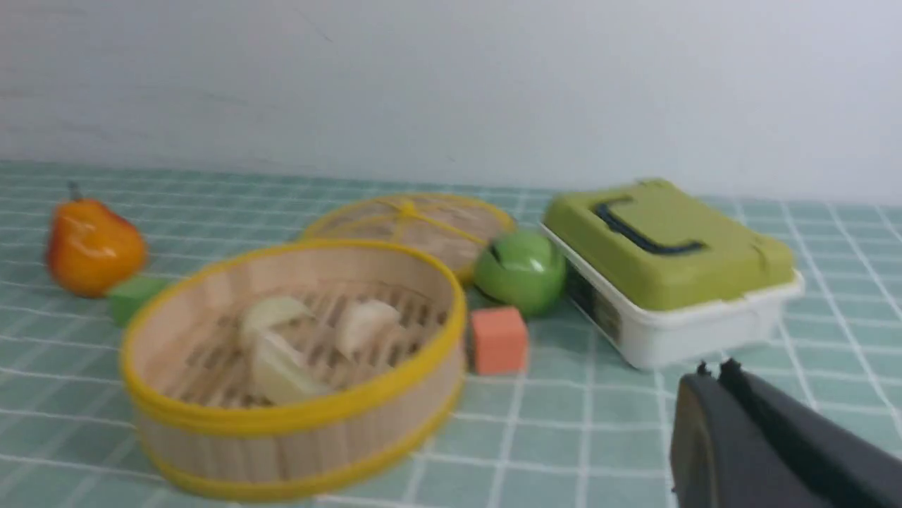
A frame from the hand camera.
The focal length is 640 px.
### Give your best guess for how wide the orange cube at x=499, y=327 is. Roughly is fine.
It's about 4 cm across.

